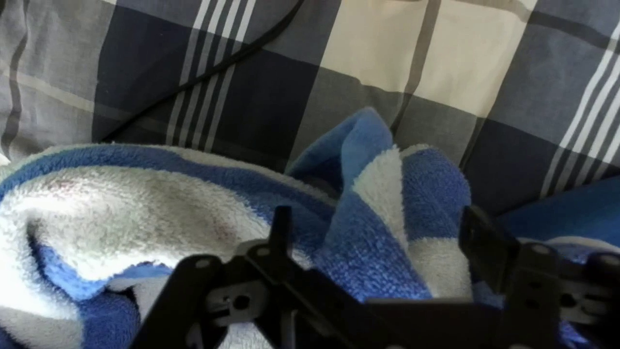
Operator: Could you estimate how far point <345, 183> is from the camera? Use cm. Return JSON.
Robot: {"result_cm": 16.0}
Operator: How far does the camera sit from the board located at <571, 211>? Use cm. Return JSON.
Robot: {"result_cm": 25.7}
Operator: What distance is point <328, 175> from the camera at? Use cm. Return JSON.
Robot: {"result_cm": 21.7}
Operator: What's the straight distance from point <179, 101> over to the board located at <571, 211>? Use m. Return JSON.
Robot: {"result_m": 0.303}
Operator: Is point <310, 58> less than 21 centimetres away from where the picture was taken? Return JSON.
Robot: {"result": false}
